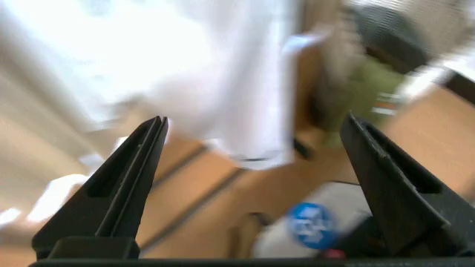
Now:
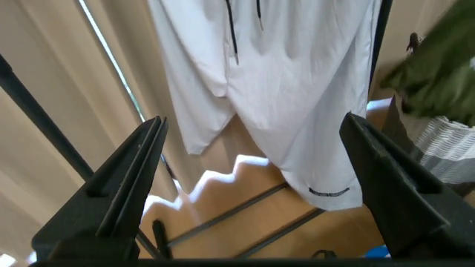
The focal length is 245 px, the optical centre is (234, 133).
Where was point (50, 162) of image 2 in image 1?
out of view
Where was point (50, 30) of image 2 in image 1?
out of view
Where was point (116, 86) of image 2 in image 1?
out of view
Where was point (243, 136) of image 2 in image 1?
hidden
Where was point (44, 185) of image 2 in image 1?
out of view
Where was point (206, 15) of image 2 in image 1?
out of view
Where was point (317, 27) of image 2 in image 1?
out of view
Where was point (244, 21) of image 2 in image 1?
out of view
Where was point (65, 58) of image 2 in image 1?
out of view
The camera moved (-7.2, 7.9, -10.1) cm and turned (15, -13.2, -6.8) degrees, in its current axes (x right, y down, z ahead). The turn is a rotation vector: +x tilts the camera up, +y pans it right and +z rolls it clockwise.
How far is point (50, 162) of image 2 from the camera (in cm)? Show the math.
Match in image 1: out of view, so can't triangulate
Depth by eye ≈ 75.3 cm
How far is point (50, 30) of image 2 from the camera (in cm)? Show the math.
Match in image 1: out of view, so can't triangulate
Depth by eye ≈ 55.7 cm
